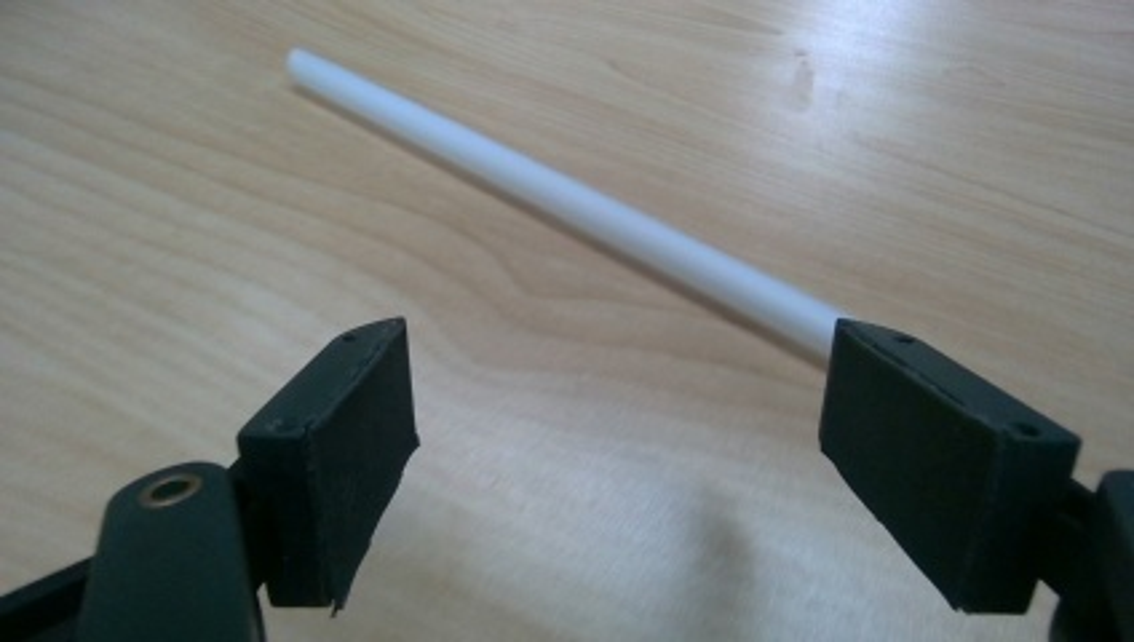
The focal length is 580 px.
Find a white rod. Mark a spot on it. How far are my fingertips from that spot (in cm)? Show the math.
Where the fingertips would meet: at (612, 354), depth ~ 11.2 cm
White rod: at (562, 201), depth ~ 17.7 cm
Forward = object depth - fingertip depth = 17.7 - 11.2 = 6.5 cm
Right of the fingertips ~ -1.0 cm
Down from the fingertips ~ -4.2 cm
Distance = sqrt(forward**2 + right**2 + down**2) = sqrt(6.5**2 + (-1.0)**2 + (-4.2)**2) = 7.8 cm
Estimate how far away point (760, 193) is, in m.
0.184
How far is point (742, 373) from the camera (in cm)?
14.8
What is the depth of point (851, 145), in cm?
19.8
